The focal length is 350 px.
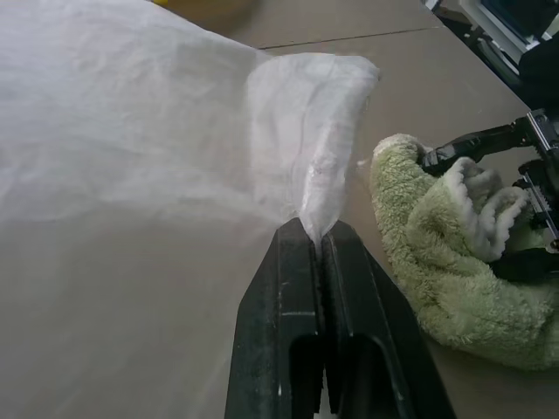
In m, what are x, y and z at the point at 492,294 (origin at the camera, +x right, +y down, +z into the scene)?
(0.107, 0.043, 0.172)

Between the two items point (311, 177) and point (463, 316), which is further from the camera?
point (463, 316)

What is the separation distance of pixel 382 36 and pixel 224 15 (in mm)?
214

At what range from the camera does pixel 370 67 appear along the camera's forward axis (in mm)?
125

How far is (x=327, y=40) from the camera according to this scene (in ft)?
1.046

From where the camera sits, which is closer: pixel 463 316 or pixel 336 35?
pixel 463 316

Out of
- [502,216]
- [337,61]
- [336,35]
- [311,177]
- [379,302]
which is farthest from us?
[336,35]

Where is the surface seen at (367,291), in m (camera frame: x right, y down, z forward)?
(0.016, 0.015, 0.065)

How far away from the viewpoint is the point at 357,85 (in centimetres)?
11.5

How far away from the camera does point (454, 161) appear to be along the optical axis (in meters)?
0.214

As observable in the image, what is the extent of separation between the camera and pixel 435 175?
0.224 metres

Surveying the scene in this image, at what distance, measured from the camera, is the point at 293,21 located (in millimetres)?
306

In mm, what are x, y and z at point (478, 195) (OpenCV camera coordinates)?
(113, -9, 195)

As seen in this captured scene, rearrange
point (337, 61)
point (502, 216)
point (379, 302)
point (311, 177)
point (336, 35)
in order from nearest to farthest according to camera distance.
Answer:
1. point (379, 302)
2. point (311, 177)
3. point (337, 61)
4. point (502, 216)
5. point (336, 35)

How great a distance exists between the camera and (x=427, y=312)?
0.191m

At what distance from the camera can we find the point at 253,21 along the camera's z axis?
26.7 cm

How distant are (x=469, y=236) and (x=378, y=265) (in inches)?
5.10

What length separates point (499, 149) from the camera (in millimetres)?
228

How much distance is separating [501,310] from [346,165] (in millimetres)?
133

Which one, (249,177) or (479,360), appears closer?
(249,177)

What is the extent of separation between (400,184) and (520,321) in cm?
9.6

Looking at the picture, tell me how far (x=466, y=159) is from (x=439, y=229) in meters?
0.051
